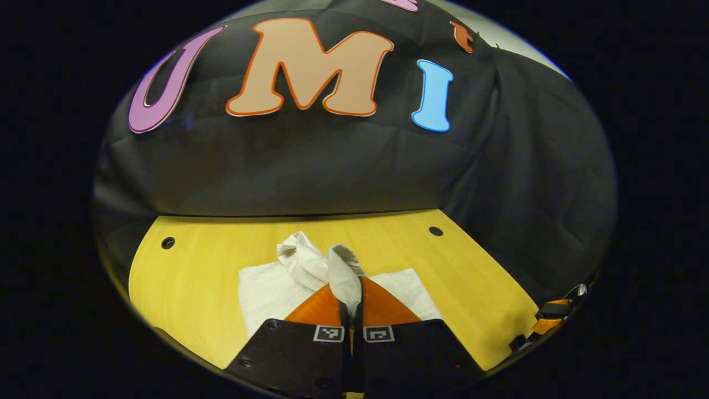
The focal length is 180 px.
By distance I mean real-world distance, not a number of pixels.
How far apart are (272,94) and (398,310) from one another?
435 mm

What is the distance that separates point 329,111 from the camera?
0.360 m

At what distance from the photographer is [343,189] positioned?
515mm

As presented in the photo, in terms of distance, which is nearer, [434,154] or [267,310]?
[267,310]

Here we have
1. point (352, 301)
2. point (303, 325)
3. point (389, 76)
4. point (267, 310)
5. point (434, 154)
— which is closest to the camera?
point (303, 325)

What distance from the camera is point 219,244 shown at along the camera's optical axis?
371 millimetres

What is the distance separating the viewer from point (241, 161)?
1.160 feet

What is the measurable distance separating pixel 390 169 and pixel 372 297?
46.7cm

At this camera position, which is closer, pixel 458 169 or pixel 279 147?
pixel 279 147

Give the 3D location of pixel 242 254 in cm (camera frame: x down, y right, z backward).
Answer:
(14.9, -27.9, -36.9)

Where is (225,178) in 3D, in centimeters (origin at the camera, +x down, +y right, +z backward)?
(-7.0, -32.4, -36.0)

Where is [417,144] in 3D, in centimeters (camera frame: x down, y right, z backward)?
(-20.4, 19.9, -49.4)

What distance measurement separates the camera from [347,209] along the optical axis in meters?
0.571

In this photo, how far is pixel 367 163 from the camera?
48.4 cm

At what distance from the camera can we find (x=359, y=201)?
566 millimetres

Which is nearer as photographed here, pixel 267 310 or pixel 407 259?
pixel 267 310

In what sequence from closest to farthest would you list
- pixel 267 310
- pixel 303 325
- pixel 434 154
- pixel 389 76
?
pixel 303 325, pixel 267 310, pixel 389 76, pixel 434 154

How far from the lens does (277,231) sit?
46.6 centimetres

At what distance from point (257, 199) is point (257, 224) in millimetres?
93

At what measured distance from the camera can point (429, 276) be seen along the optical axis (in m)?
0.397

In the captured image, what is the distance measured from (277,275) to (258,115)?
394 mm

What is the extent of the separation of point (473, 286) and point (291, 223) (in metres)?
0.582

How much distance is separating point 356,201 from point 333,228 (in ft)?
0.396
